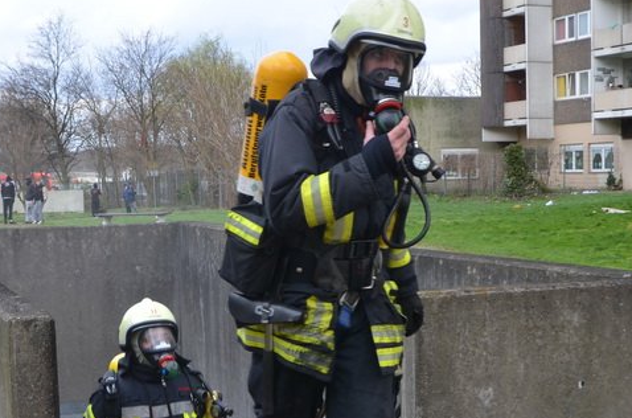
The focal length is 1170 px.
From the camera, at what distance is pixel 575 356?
500cm

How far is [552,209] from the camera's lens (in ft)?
91.6

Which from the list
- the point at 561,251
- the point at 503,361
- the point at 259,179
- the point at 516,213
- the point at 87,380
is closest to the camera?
the point at 259,179

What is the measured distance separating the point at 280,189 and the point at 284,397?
32.0 inches

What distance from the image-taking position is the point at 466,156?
44.1m

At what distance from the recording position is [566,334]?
16.3 ft

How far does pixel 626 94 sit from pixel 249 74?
13943mm

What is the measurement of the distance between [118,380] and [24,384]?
0.84 meters

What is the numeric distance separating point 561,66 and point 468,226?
807 inches

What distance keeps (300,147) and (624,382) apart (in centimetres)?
211

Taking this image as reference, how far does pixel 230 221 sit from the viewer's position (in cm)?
415

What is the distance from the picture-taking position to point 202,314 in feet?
37.3

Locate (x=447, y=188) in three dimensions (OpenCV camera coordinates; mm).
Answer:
(4758, -730, 42363)

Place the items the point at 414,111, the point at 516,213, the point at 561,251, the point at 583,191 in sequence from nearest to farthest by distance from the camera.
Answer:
the point at 561,251 < the point at 516,213 < the point at 583,191 < the point at 414,111

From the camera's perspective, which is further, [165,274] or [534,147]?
[534,147]

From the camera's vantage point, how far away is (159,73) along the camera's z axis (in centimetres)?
5639

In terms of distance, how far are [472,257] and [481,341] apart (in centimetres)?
218

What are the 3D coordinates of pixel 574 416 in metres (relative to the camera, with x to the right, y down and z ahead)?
(1.12, 0.90, 5.00)

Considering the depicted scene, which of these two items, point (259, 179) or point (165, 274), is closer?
point (259, 179)

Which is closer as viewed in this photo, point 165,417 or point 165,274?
point 165,417

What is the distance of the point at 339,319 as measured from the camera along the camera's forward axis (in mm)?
3953

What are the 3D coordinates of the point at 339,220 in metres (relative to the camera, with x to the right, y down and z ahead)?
(0.08, 0.04, 3.92)

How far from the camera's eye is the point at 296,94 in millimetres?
4022
